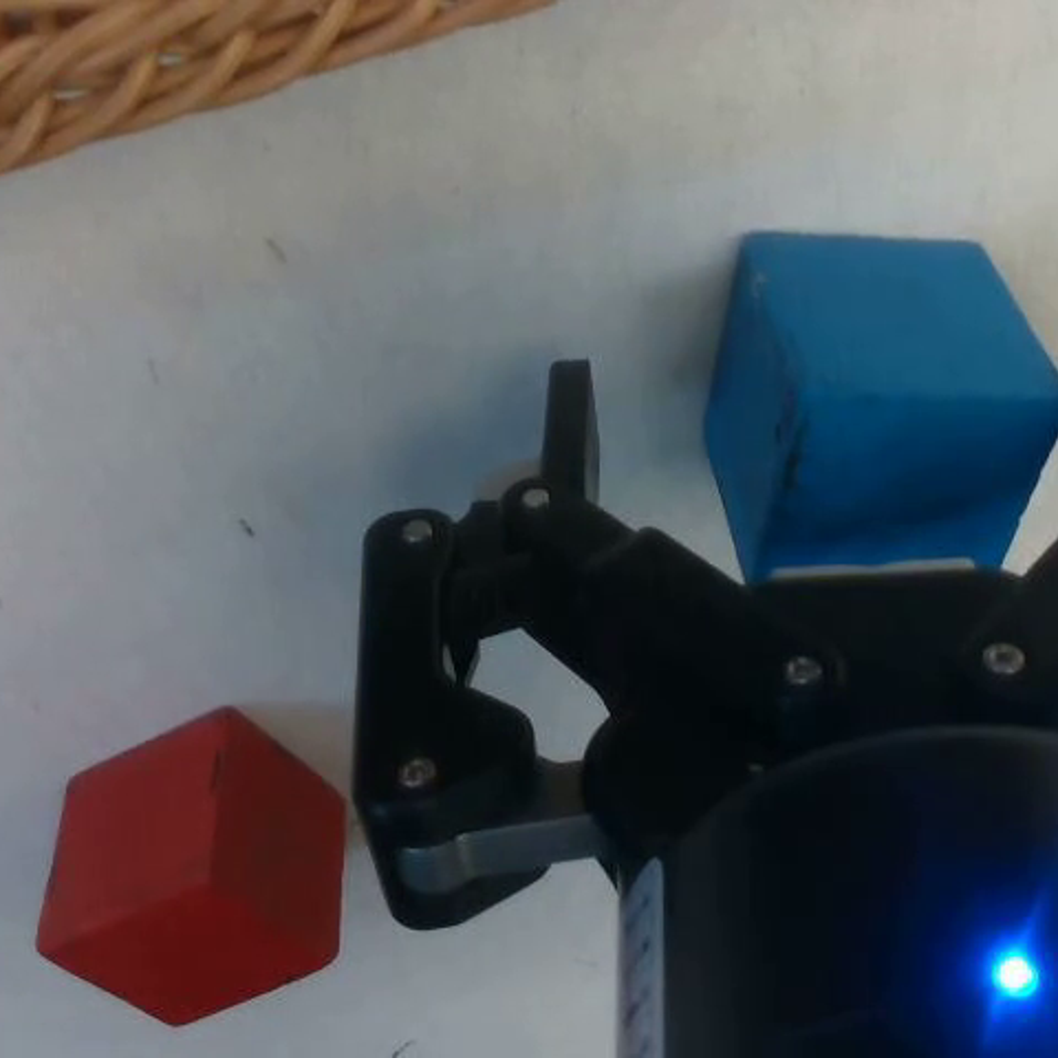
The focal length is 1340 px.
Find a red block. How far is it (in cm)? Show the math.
Pixel: (201, 843)
Edge pixels: (134, 750), (246, 999)
Size in the image = sqrt((246 - 134)^2 + (999 - 750)^2) = 273 px
Physical size: about 6.6 cm
Distance from the camera = focal length * physical size / size in the image = 1340 * 6.6 / 273 = 32.4 cm
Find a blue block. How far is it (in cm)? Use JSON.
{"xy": [887, 402], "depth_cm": 21.9}
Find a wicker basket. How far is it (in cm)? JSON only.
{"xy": [38, 78], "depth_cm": 15.4}
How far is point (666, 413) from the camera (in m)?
0.281
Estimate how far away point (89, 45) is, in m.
0.153
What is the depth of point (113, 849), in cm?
31.2
